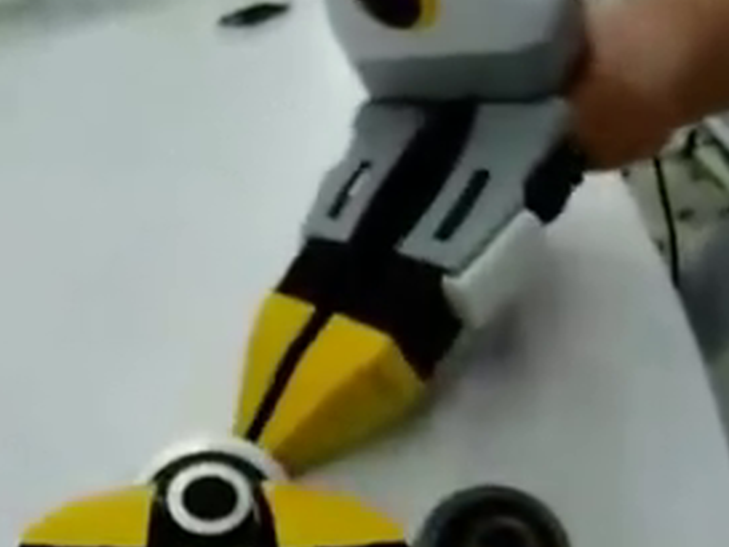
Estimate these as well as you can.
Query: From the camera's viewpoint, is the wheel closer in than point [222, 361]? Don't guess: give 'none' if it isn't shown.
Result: Yes
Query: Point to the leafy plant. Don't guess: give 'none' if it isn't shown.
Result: none
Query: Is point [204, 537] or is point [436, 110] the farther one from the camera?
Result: It's point [436, 110].
